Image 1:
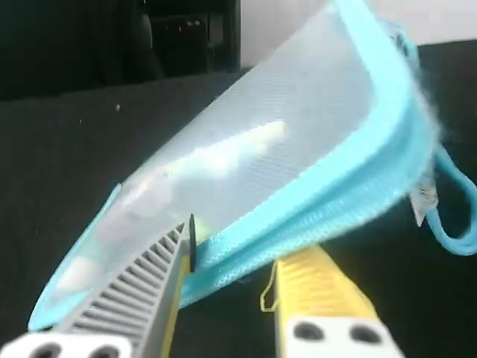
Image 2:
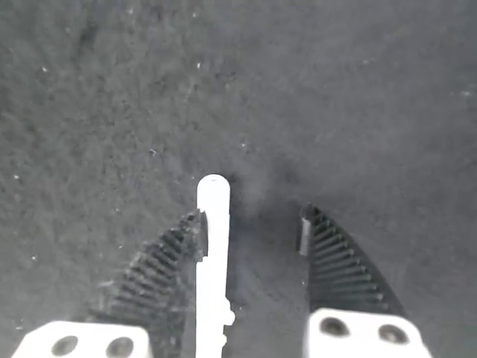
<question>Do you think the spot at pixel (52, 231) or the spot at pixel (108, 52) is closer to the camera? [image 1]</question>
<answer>the spot at pixel (52, 231)</answer>
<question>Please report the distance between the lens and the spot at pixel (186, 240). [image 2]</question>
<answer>11 centimeters</answer>
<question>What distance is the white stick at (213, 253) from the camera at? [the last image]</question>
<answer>13 centimeters</answer>
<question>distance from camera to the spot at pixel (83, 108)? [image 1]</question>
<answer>40 centimeters</answer>
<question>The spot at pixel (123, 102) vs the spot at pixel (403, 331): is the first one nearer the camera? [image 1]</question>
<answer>no</answer>
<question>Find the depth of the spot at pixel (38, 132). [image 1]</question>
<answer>37 centimeters</answer>
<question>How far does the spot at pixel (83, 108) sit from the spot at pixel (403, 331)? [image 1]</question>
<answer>38 centimeters</answer>
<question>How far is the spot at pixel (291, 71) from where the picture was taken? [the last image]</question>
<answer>11 centimeters</answer>
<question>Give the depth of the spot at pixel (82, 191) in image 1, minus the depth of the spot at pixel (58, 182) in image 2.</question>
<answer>16 centimeters</answer>
